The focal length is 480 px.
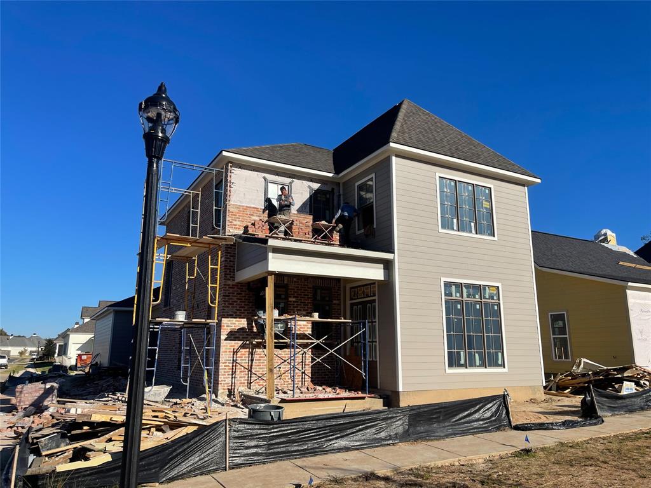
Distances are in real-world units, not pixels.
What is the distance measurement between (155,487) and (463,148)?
12.2 metres

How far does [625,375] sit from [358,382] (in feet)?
26.4

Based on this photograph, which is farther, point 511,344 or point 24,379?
point 24,379

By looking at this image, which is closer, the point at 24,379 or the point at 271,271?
the point at 271,271

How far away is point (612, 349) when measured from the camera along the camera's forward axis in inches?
633

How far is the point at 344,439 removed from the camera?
8.19 metres

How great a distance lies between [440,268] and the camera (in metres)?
12.9

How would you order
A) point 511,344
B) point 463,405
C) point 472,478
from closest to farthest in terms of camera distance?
point 472,478, point 463,405, point 511,344

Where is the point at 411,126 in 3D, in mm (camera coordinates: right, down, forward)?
(2564, -3537, 14422)

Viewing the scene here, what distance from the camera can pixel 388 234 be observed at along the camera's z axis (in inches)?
499

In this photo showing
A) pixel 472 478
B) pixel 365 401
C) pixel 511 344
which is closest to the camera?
pixel 472 478

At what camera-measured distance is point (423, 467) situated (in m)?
7.33

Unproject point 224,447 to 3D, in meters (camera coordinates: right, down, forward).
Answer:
(-1.50, 3.02, 7.14)

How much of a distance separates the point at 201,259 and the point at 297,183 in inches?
149

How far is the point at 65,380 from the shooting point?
23.0 metres

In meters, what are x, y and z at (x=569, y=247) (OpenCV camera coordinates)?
(10.75, 0.15, 21.20)

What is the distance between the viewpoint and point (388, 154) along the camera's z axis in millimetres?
12883

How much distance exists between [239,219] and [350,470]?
804 centimetres

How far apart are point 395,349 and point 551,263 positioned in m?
10.2

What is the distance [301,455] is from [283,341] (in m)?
5.16

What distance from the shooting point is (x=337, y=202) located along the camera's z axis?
49.8 ft

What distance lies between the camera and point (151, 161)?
15.4 feet
